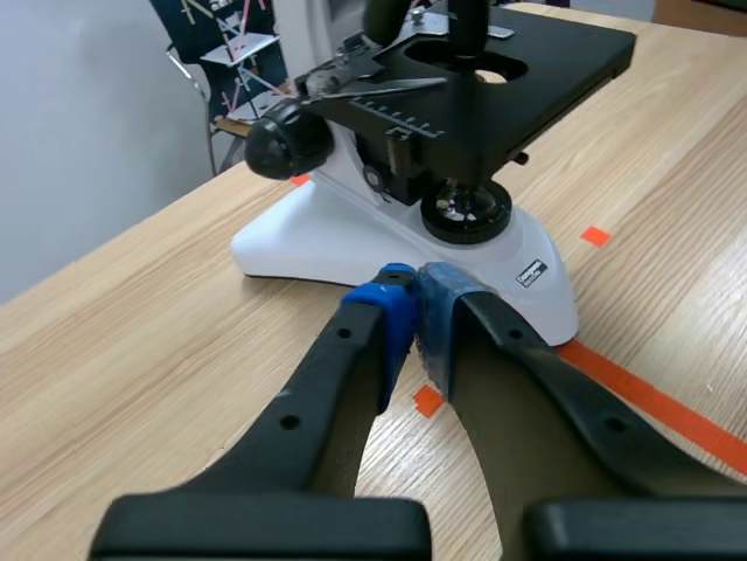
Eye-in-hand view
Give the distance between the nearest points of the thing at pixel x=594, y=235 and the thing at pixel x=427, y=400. 19.6 centimeters
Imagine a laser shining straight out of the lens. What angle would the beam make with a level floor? 47 deg
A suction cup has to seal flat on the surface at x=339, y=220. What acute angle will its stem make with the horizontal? 70 deg
